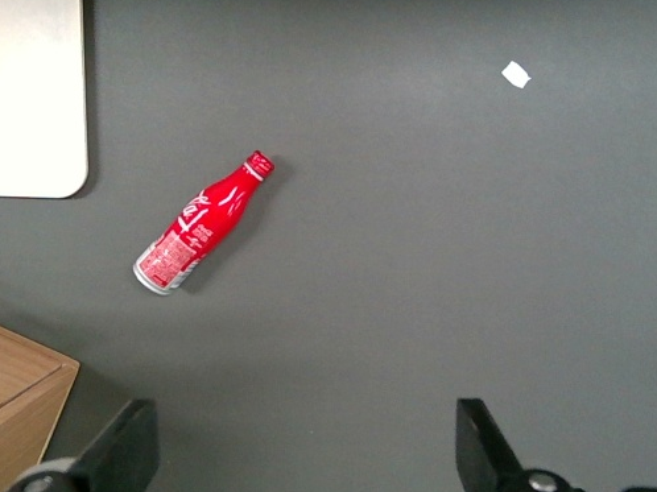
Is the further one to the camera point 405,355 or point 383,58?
point 405,355

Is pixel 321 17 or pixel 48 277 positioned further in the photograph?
pixel 48 277

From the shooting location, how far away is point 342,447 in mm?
618

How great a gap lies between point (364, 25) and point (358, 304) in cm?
31.2

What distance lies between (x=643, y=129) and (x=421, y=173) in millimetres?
253

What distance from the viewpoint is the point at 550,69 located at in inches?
21.74

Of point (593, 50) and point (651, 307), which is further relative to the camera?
point (651, 307)

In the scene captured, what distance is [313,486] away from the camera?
626 millimetres

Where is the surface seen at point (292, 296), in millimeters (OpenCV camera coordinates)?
(-42, 58, 593)

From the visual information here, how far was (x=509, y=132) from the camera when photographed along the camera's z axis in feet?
1.845

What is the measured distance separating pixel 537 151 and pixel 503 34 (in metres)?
0.133

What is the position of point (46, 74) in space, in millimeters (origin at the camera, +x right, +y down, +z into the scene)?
(-313, -191, 559)

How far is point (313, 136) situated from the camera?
56.7cm

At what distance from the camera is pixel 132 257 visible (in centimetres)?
58.9

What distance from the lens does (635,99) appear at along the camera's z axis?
555 millimetres

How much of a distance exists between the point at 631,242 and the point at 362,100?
34.9cm

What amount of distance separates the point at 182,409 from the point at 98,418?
10.4cm

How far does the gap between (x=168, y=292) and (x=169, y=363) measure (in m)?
0.108

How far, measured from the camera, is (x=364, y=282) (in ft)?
1.932

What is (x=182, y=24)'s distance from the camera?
0.552m

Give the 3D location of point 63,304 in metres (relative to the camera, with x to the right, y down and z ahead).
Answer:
(-0.311, 0.068, 0.599)
